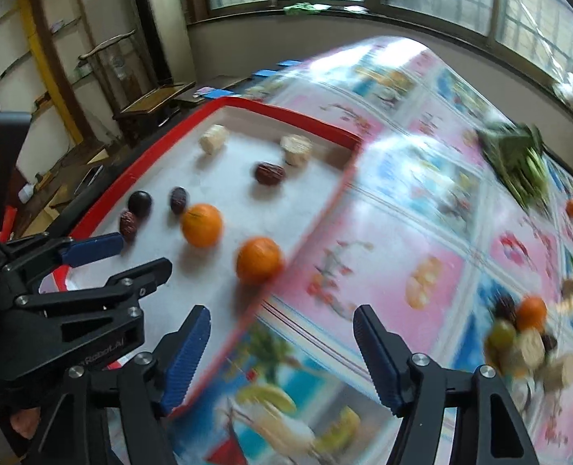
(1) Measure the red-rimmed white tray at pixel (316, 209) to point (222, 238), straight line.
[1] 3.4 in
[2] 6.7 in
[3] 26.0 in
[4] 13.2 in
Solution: 1
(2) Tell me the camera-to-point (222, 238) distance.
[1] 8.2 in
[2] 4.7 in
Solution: 1
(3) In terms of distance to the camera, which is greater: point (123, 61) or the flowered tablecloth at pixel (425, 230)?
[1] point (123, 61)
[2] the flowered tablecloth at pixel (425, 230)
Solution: 1
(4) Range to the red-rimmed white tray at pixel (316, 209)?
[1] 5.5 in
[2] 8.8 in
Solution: 2
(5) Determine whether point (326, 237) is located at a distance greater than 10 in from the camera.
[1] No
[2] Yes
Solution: 1
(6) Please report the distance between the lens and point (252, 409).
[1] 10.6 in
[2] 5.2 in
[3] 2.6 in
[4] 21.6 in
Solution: 2
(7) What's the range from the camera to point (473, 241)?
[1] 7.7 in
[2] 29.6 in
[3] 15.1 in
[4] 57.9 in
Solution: 1
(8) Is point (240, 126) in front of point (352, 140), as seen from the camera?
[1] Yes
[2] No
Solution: 2
